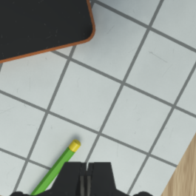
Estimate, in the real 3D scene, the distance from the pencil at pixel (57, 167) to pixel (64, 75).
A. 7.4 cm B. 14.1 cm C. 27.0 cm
A. 7.4 cm
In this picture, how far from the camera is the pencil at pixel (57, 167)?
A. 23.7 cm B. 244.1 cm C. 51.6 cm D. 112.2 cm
A. 23.7 cm
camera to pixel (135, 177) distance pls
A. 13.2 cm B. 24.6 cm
B. 24.6 cm
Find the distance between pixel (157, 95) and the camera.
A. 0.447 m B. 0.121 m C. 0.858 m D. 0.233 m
D. 0.233 m
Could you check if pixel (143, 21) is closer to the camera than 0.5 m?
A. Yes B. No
A. Yes
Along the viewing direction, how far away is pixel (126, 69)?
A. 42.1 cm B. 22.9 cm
B. 22.9 cm
